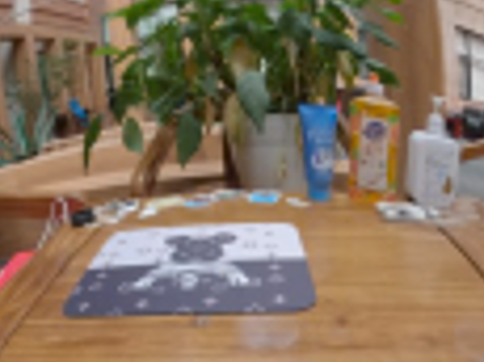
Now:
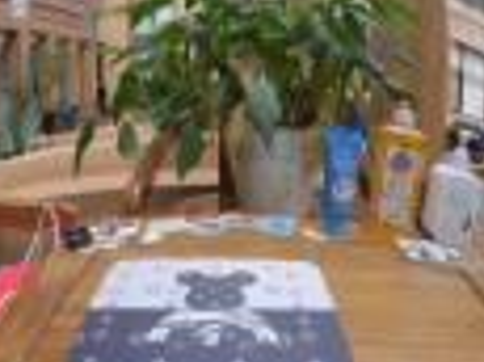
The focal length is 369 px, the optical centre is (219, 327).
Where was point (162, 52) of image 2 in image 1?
[161, 50]
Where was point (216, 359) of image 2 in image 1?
[191, 298]
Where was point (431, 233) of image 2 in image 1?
[413, 197]
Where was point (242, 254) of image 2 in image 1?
[227, 221]
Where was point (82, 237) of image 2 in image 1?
[87, 216]
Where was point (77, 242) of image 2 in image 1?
[83, 220]
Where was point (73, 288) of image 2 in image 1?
[76, 255]
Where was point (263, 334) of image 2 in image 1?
[235, 278]
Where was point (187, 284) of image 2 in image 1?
[174, 245]
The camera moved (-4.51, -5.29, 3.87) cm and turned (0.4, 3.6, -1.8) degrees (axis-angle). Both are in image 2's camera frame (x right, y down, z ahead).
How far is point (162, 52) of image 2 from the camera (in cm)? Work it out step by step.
In image 1: (161, 50)
Lens distortion: too large to triangulate
Estimated depth ≈ 90.6 cm
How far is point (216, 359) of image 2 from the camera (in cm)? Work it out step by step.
In image 1: (191, 298)
Lens distortion: small
With the camera's turn undone = (191, 298) rotated by (-0.4, -3.6, 1.8) degrees = (168, 299)
Parallax in y = 299 − 359 = -60 px
Pixels from centre = 299 − 327 = -28 px
Depth = (focal length × move down − pixels from centre × move ahead) / parallax = (369 × (-5.29) − (-28) × 3.87) / (-60) = (-1952.01 − (-108.36)) / (-60) = -1843.65 / (-60) = 30.7 cm
